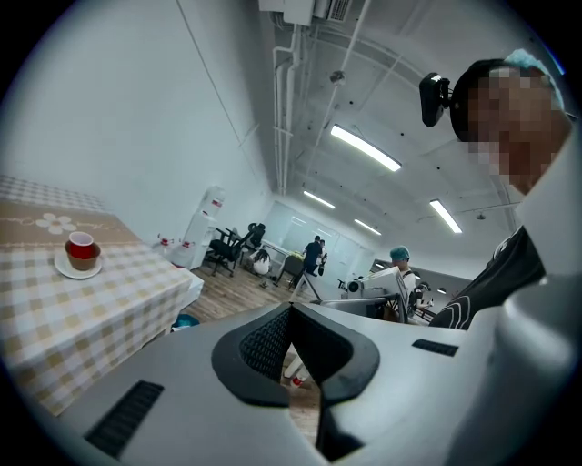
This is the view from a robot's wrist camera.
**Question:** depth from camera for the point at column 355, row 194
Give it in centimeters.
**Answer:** 447.3 centimeters

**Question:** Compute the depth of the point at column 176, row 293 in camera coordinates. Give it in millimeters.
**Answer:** 419 millimeters

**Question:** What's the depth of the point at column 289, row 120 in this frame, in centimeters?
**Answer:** 179.5 centimeters

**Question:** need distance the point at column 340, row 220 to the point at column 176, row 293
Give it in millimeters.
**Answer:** 5313 millimeters

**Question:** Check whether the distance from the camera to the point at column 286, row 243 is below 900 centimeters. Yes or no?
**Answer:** Yes

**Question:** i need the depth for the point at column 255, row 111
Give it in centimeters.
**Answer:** 177.7 centimeters

